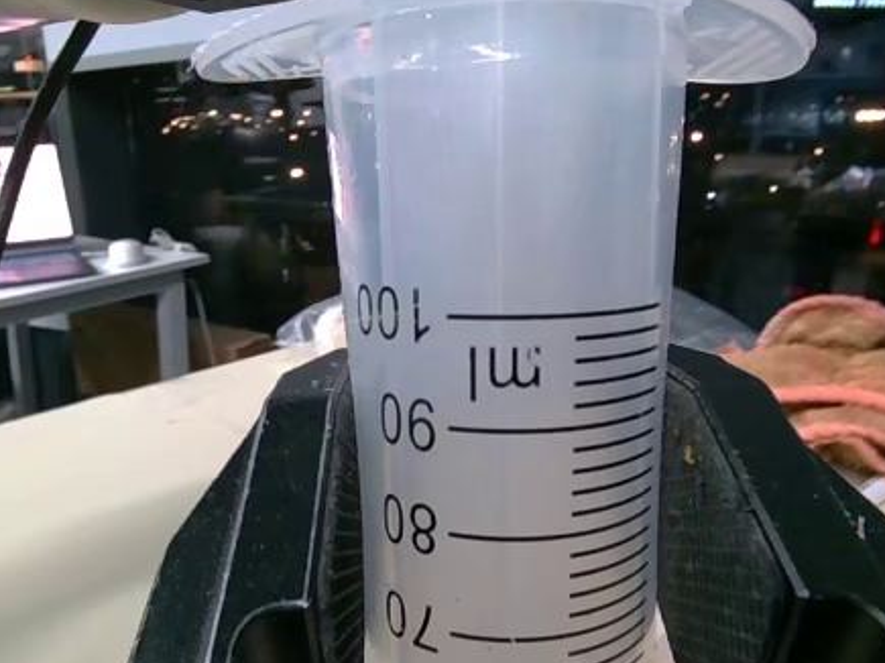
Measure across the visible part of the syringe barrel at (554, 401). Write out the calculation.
Physical span ≈ 3.0 cm
Edges: (355, 401), (662, 401)
Apparent span = 662 − 355 = 307 px
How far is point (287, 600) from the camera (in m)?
0.060
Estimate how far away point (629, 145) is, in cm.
7.0
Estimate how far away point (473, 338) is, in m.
0.071
